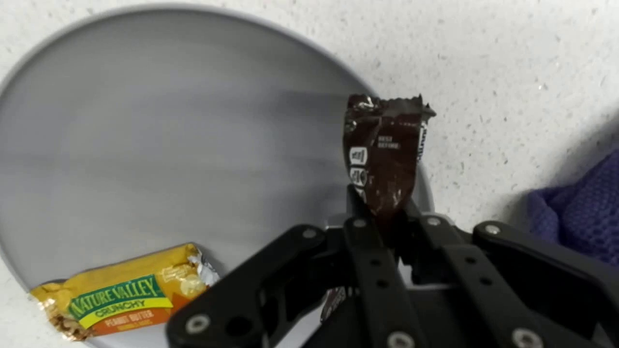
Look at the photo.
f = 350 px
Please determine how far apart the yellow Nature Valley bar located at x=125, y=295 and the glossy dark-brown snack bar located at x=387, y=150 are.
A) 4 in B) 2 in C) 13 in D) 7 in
D

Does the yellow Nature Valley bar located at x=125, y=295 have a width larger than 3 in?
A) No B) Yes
A

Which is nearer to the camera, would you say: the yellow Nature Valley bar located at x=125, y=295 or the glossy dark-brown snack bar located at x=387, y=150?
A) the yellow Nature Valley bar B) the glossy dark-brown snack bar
B

